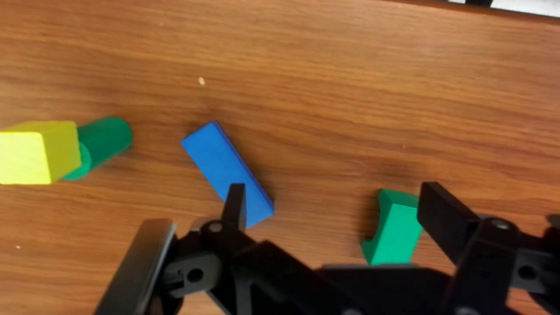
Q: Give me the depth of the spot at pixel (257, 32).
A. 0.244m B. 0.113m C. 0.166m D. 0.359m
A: A. 0.244m
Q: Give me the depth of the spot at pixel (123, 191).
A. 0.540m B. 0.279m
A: B. 0.279m
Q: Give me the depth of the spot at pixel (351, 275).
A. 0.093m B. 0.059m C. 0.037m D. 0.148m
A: A. 0.093m
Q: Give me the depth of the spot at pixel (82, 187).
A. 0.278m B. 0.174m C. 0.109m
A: A. 0.278m
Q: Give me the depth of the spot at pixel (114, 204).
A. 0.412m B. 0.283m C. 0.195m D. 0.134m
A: B. 0.283m
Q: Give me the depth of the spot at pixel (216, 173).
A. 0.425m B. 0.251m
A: B. 0.251m
